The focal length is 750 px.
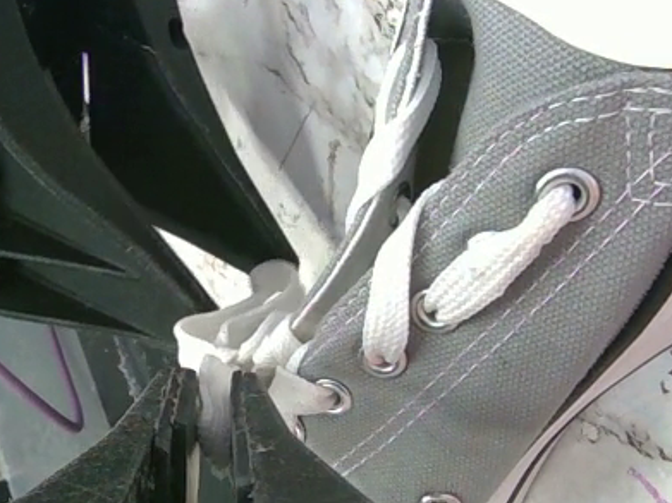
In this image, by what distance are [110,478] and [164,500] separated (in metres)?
0.01

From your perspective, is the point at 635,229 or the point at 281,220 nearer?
the point at 635,229

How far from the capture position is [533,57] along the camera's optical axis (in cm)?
12.3

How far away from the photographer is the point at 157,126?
211 mm

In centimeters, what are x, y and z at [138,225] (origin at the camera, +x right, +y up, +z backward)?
(-4.9, 0.6, -18.1)

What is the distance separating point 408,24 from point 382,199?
0.110 ft

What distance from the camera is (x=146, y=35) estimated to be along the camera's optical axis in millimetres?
195

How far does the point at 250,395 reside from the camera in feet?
0.40

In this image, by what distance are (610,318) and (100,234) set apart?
116mm

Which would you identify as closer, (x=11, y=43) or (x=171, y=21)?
(x=11, y=43)

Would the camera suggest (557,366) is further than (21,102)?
No

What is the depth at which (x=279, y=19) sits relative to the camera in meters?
0.25

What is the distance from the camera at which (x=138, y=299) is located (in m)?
0.19

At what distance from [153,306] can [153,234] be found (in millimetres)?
20

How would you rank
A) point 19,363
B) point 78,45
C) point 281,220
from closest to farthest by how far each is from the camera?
point 78,45, point 281,220, point 19,363

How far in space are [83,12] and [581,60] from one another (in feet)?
0.45

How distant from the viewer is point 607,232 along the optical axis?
0.411 feet

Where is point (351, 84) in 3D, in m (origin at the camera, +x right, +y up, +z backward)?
(0.004, 0.050, -0.229)

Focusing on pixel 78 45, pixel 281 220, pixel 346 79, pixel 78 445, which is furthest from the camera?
pixel 78 445

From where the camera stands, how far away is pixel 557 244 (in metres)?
0.13

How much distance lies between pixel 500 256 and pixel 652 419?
0.07 meters

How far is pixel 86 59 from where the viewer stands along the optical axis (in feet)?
0.68

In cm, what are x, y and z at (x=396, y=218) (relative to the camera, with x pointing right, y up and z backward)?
(1.1, 0.6, -15.1)
